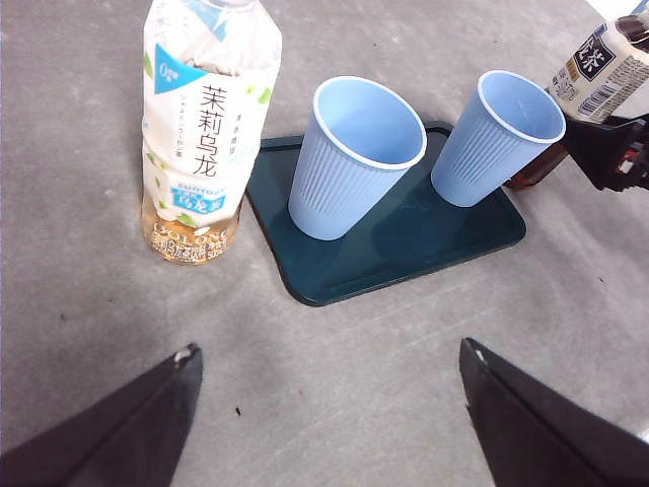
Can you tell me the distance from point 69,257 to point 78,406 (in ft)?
0.322

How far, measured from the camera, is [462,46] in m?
0.630

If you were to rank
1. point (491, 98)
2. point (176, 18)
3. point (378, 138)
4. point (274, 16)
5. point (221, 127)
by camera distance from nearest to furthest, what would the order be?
point (176, 18), point (221, 127), point (378, 138), point (491, 98), point (274, 16)

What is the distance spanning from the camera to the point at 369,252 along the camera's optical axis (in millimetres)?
384

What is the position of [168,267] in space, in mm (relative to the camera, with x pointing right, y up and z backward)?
(-115, -16, -325)

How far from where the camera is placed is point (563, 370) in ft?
1.287

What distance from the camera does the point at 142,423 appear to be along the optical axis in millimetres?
91

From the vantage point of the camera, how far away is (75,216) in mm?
322

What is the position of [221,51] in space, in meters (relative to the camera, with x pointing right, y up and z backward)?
(-0.048, 0.084, -0.202)

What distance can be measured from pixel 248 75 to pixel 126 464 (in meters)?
0.164

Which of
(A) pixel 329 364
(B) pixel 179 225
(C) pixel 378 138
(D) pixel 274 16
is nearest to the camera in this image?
(B) pixel 179 225

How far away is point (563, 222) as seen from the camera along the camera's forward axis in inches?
19.71

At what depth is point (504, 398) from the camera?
94 millimetres

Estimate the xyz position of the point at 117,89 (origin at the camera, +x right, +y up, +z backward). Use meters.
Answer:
(-0.182, 0.131, -0.392)

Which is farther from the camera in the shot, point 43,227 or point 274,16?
point 274,16

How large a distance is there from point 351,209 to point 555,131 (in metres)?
0.193

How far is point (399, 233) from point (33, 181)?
282 mm

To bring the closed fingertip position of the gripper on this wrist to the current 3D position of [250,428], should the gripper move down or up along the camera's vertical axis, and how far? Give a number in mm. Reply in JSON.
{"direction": "down", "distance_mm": 85}

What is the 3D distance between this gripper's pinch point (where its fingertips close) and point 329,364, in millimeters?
210

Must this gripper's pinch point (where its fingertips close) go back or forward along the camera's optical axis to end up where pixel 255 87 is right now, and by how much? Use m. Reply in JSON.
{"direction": "forward", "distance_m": 0.086}

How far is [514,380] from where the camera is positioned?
9.6cm

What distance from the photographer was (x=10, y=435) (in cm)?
24.6

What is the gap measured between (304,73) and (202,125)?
296 millimetres

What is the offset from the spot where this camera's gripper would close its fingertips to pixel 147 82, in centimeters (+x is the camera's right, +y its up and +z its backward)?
(-8.8, 10.6, -9.4)

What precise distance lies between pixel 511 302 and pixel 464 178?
0.120 m

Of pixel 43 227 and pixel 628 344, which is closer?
pixel 43 227

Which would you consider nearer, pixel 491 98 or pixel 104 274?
pixel 104 274
